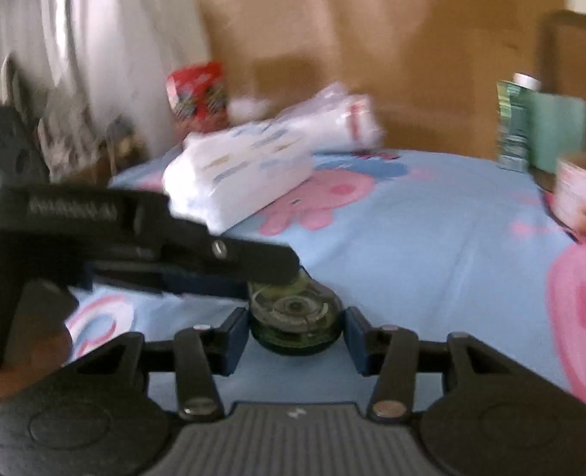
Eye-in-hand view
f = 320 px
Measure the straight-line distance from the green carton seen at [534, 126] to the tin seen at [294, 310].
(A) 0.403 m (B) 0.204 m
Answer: A
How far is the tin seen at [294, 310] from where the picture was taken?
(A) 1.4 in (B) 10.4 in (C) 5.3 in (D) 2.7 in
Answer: C
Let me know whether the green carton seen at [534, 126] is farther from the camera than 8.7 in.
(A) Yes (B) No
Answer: A
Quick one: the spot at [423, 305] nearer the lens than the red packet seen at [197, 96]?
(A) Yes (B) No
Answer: A
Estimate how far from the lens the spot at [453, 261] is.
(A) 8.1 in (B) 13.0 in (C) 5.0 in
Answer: A
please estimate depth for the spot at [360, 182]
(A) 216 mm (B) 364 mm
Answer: B
